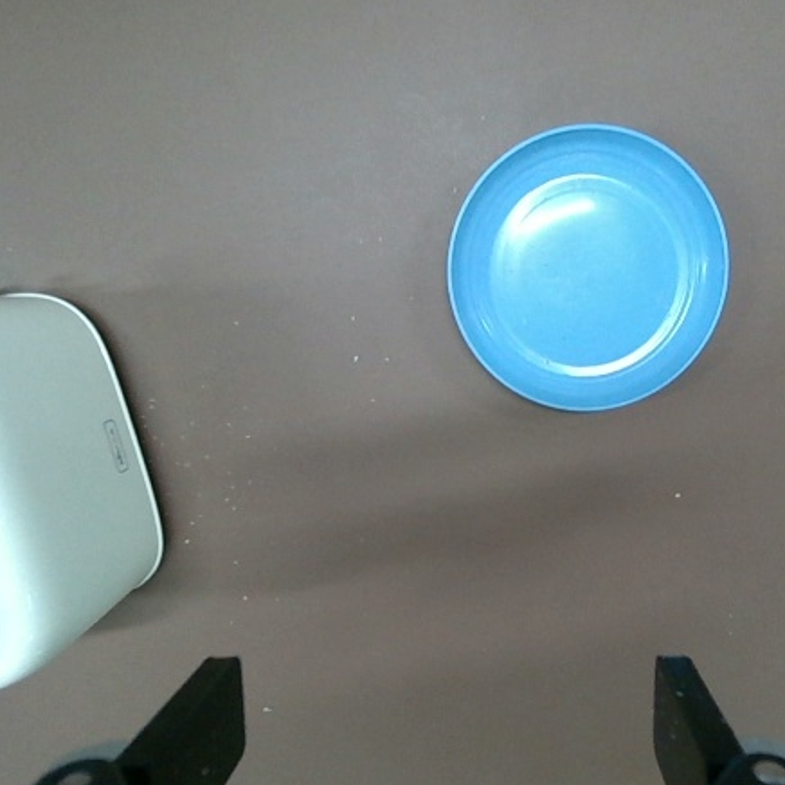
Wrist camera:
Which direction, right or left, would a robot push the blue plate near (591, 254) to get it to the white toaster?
left
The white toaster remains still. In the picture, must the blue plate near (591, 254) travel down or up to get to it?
down
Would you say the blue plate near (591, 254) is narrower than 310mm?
yes
